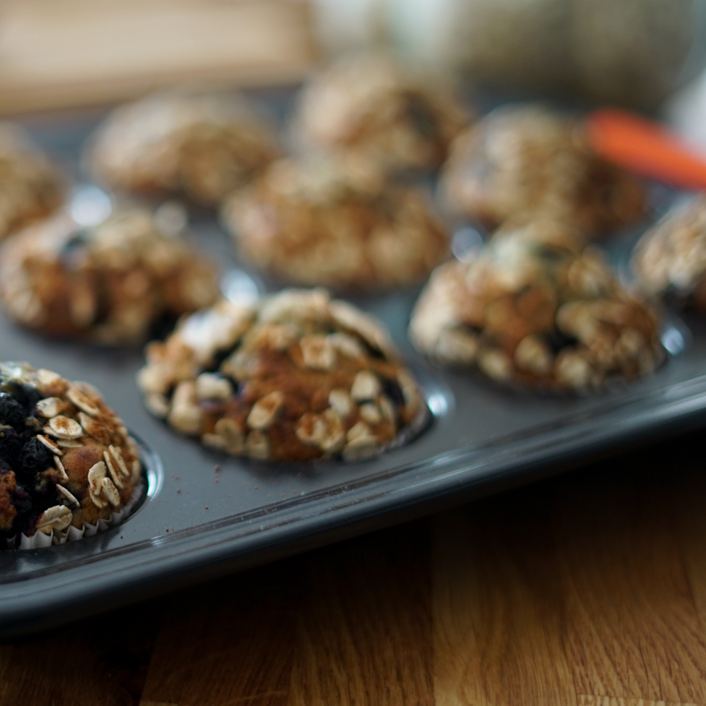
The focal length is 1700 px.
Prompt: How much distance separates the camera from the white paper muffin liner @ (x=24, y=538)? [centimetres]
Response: 38.2 centimetres, roughly.

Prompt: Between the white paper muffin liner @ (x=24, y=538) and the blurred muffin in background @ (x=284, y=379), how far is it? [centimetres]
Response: My estimate is 8.9 centimetres.

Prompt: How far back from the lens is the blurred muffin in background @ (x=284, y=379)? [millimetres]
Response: The depth is 435 millimetres.

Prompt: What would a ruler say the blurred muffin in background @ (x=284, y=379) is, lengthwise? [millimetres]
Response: Approximately 73 millimetres.

